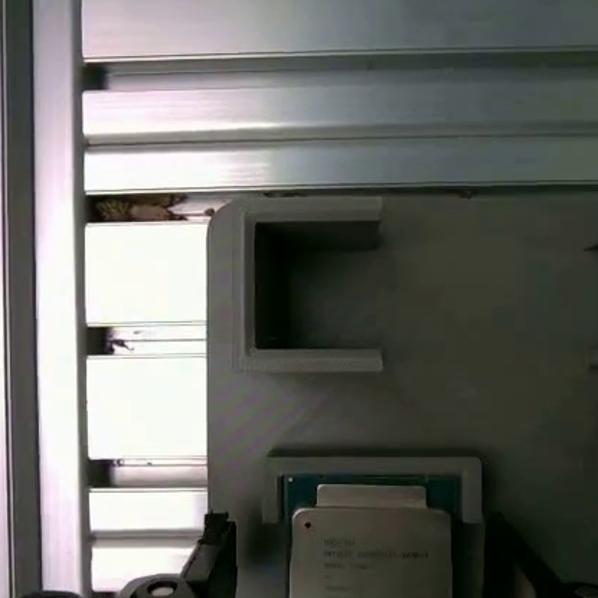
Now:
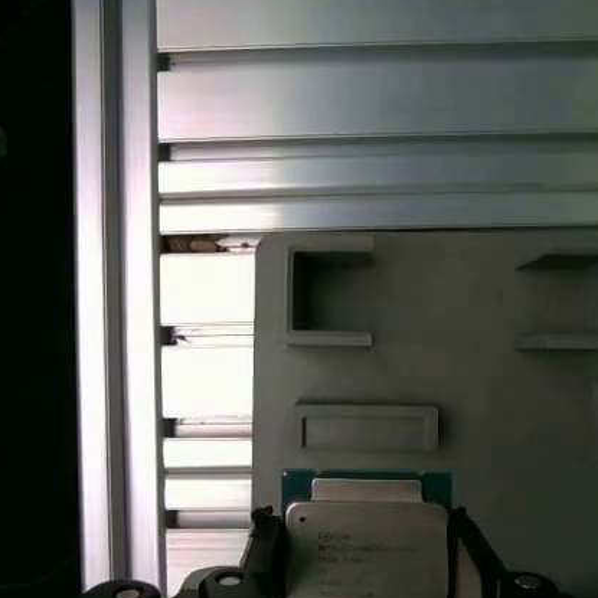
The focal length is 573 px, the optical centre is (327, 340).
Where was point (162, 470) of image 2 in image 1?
[87, 534]
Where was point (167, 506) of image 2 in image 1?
[95, 586]
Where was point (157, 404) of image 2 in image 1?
[81, 439]
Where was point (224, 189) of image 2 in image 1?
[177, 131]
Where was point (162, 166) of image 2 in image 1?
[88, 98]
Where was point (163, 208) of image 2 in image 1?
[90, 157]
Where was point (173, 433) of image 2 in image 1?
[108, 479]
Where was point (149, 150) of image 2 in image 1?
[69, 76]
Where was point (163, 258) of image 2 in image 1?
[90, 230]
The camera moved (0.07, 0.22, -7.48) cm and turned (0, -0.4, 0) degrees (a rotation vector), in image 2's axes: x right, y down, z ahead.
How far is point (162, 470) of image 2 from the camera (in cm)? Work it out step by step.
Match in image 1: (87, 534)
Lens distortion: small
With the camera's turn undone = (87, 534) rotated by (0, 0.4, 0) degrees = (92, 533)
Shift in x = 92 - 162 = -70 px
Pixels from centre = 92 - 327 = -235 px
Depth = (focal length · move right - pixels from centre · move ahead) / shift = (573 · 0.07 - (-235) · (-7.48)) / (-70) = (40.11 - 1757.8) / (-70) = -1717.69 / (-70) = 24.5 cm
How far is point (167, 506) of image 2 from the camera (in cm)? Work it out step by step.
Match in image 1: (95, 586)
Lens distortion: small
With the camera's turn undone = (95, 586) rotated by (0, 0.4, 0) degrees = (100, 585)
Shift in y = 585 - 506 = 79 px
Pixels from centre = 585 - 340 = 245 px
Depth = (focal length · move down - pixels from centre · move ahead) / shift = (573 · 0.22 - 245 · (-7.48)) / 79 = (126.06 - (-1832.6)) / 79 = 1958.66 / 79 = 24.8 cm
